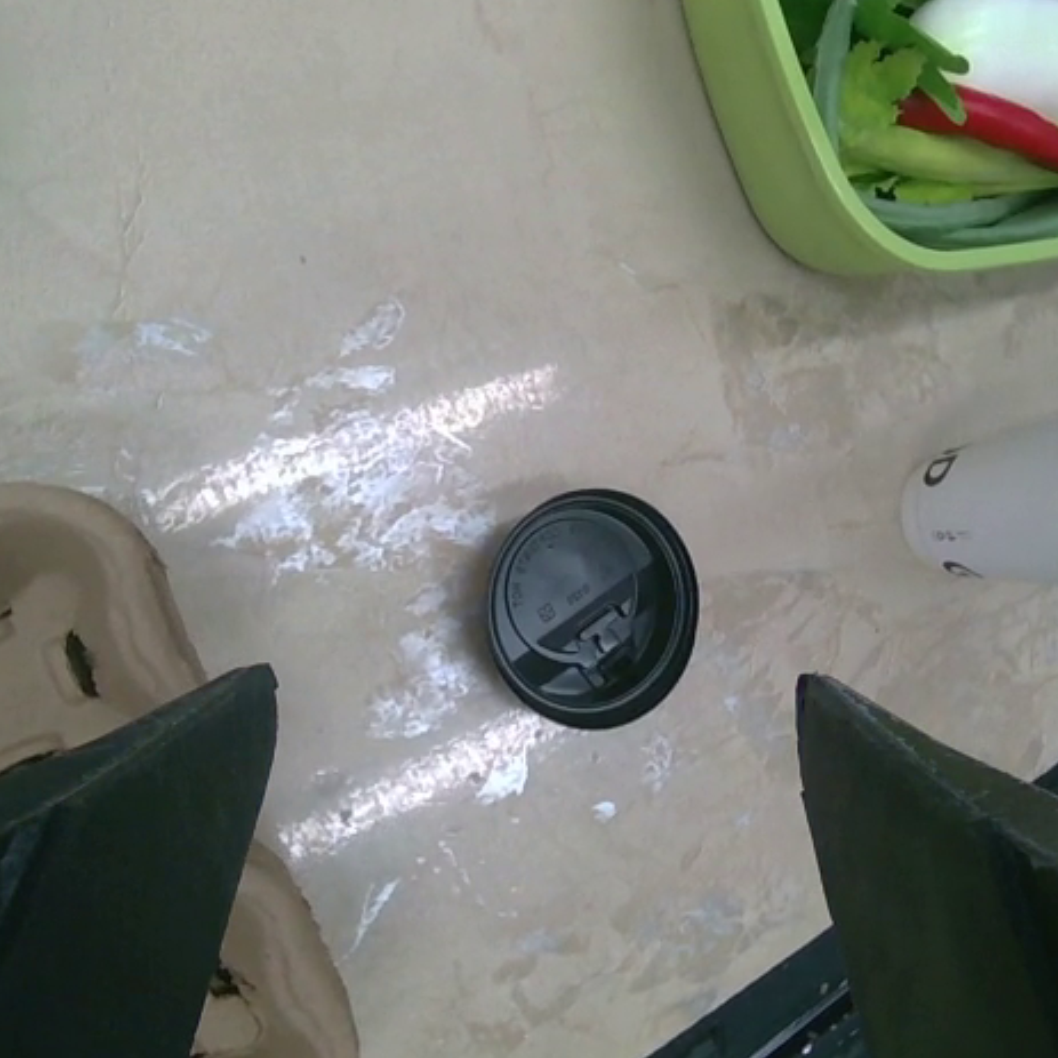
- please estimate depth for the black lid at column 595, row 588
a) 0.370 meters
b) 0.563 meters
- a)
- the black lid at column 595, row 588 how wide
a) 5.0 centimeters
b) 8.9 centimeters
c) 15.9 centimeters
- b)
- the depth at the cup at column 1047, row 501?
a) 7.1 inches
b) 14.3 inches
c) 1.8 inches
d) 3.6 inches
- b)
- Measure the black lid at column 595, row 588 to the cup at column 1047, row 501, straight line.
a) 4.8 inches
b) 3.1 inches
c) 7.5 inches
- c)
